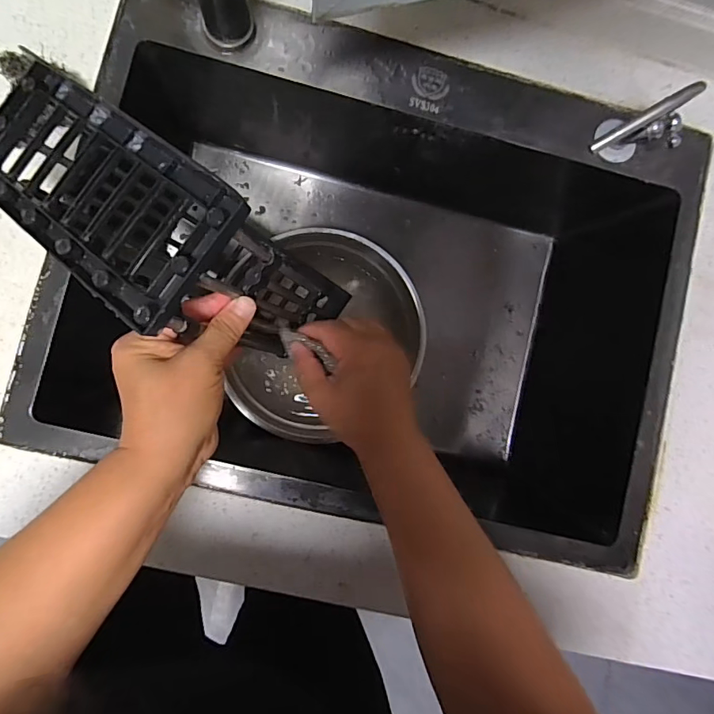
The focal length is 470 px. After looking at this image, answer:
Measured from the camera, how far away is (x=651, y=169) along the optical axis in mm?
477

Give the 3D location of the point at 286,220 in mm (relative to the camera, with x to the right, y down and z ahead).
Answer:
(-98, -188, 615)

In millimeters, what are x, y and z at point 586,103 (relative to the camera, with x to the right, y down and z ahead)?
(231, -260, 464)

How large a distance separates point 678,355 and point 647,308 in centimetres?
5.3

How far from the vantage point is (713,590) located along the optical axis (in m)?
0.492

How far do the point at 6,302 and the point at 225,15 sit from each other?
304mm

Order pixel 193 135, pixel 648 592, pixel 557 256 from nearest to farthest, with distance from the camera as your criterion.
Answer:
pixel 648 592 < pixel 193 135 < pixel 557 256

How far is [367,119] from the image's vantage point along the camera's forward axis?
568 millimetres

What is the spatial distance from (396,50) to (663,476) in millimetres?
485

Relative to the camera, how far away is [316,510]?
0.433 m

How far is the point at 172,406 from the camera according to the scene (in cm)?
26.3

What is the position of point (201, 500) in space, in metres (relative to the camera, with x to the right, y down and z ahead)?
(-0.136, 0.120, 0.415)

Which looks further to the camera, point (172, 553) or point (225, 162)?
point (225, 162)

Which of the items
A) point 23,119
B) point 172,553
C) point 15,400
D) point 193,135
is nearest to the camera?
point 23,119

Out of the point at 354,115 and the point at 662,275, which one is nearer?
the point at 662,275

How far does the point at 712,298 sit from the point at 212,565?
21.21 inches

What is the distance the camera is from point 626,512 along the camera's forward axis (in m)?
0.487

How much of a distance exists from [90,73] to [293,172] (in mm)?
281

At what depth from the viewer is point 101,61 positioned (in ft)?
1.220

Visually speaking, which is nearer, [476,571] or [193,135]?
[476,571]

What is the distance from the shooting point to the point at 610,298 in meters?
0.556

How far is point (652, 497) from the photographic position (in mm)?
488
